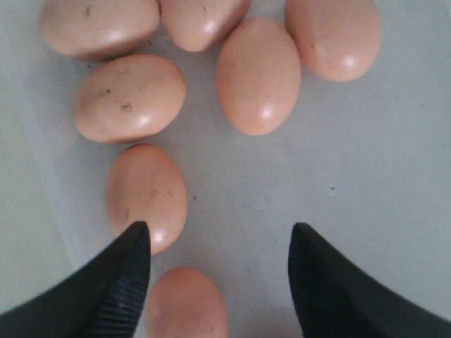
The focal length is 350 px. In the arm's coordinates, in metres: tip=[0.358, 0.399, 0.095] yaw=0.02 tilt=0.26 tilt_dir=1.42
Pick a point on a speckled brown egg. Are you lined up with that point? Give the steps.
Speckled brown egg: pixel (258, 63)
Going straight down, the gripper lands at: (214, 193)
Error right in the picture ≈ 0.018 m
Error up in the picture ≈ 0.070 m
Picture right, in the arm's axes = (cos(yaw), sin(yaw)) = (cos(0.02), sin(0.02)) = (1.000, 0.020)
Picture up, in the arm's axes = (-sin(yaw), cos(yaw)) = (-0.020, 1.000)
Move = error right × picture right + error up × picture up = 0.018 × (1.000, 0.020) + 0.070 × (-0.020, 1.000) = (0.017, 0.070) m
Target = tip + move = (0.358, 0.399) + (0.017, 0.070) = (0.375, 0.469) m
Distance to move = √(0.017² + 0.070²) = 0.072 m
Lined up (within 0.02 m)? 0.072 ≥ 0.02, so no
